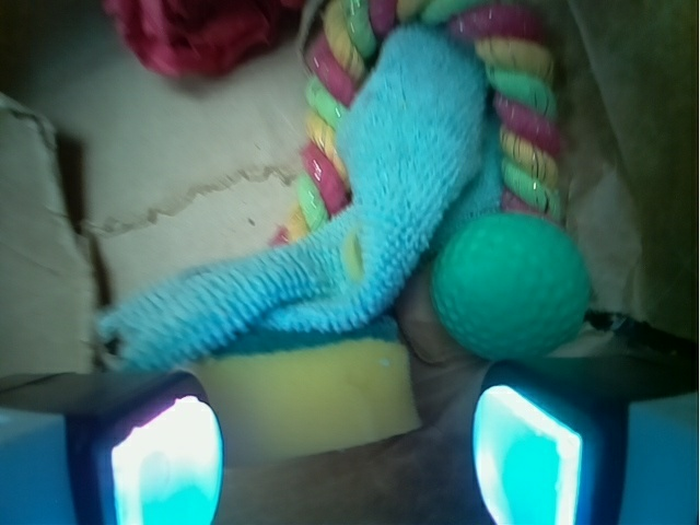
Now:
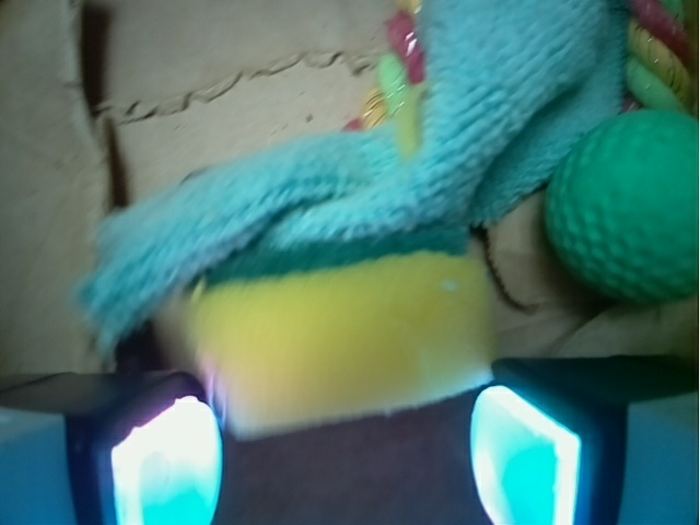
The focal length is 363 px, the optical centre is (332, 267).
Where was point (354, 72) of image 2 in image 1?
[285, 182]
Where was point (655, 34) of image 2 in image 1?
[520, 136]
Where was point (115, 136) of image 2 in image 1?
[98, 248]
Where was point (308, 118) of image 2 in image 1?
[252, 223]
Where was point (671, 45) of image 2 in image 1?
[535, 142]
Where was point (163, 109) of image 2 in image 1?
[136, 225]
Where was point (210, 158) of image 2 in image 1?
[176, 261]
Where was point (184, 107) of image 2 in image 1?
[152, 222]
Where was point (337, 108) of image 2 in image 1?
[273, 214]
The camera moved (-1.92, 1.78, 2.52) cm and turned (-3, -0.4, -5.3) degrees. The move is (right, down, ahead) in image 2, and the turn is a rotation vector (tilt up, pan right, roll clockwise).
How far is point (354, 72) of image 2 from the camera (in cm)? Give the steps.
Same point in image 1: (285, 182)
Lens distortion: small
Without the rotation = (285, 182) rotated by (3, 0.4, 5.3) degrees = (296, 158)
Disparity in y = 158 - 72 = 86 px
Pixels from centre = 158 - 267 = -109 px
Depth = (focal length * move down - pixels from centre * move ahead) / disparity = (363 * 1.78 - (-109) * 2.52) / 86 = (646.14 - (-274.68)) / 86 = 920.82 / 86 = 10.7 cm
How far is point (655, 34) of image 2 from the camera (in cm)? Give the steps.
Same point in image 1: (520, 136)
Lens distortion: too large to triangulate
Estimated depth: about 7.3 cm
